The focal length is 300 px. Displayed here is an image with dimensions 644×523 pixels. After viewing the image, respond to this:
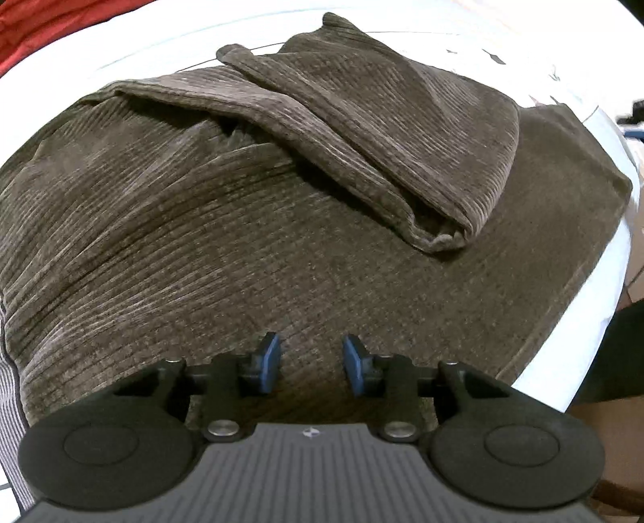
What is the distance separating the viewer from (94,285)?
0.487ft

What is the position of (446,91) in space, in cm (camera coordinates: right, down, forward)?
(14.0, -18.6, 25.2)

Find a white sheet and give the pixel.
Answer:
(596, 282)

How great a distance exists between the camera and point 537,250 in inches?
7.37

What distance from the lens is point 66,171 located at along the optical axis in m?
0.170

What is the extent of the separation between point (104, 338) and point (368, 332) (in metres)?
0.153

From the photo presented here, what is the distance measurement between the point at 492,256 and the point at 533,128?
0.236 meters

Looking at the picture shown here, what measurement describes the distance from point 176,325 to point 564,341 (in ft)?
0.885

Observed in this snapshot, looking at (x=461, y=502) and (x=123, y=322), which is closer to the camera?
(x=461, y=502)

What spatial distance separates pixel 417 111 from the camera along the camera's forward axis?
22.9 cm

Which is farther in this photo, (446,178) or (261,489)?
(446,178)

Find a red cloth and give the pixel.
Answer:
(49,28)

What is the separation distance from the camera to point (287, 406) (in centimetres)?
14.0

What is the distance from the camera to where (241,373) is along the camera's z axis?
0.312ft

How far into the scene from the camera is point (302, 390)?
0.476ft

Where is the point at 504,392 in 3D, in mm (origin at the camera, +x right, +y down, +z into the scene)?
(56, 36, 69)

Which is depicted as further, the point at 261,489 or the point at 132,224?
the point at 132,224

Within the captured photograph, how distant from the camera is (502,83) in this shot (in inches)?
12.27

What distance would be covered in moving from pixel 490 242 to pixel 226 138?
20.9 centimetres
